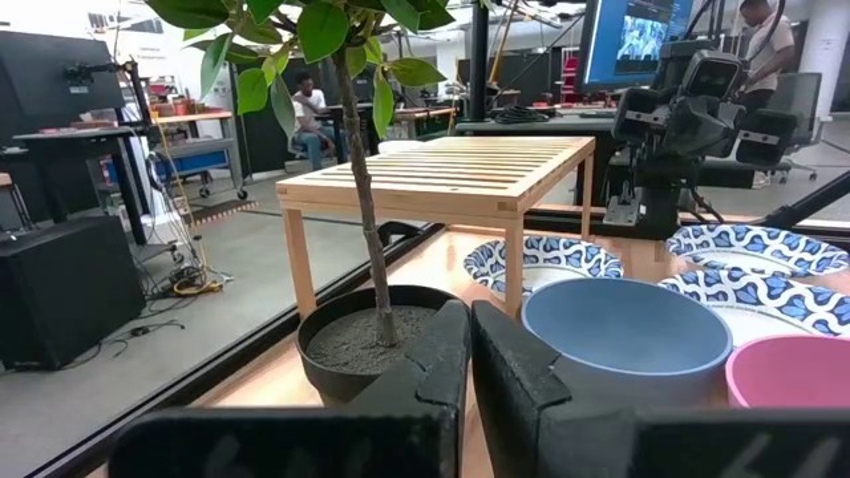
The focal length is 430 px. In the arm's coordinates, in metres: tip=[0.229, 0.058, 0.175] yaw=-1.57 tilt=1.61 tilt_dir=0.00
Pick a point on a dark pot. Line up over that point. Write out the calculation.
Dark pot: at (338, 384)
Going straight down, the gripper lands: below the picture
Offset right in the picture ≈ -0.066 m
Offset up in the picture ≈ 0.111 m
Picture right, in the arm's axes = (cos(yaw), sin(yaw)) = (cos(-1.57), sin(-1.57)) = (0.001, -1.000)
Picture up, in the arm's axes = (-sin(yaw), cos(yaw)) = (1.000, 0.001)
Move = offset right * picture right + offset up * picture up = -0.066 * (0.001, -1.000) + 0.111 * (1.000, 0.001) = (0.111, 0.066) m
Goal = tip + move = (0.229, 0.058) + (0.111, 0.066) = (0.340, 0.124) m
Length of the move = sqrt(0.111^2 + 0.066^2) = 0.129 m
Lined up before the move (within 0.02 m)? 0.129 >= 0.02, so no
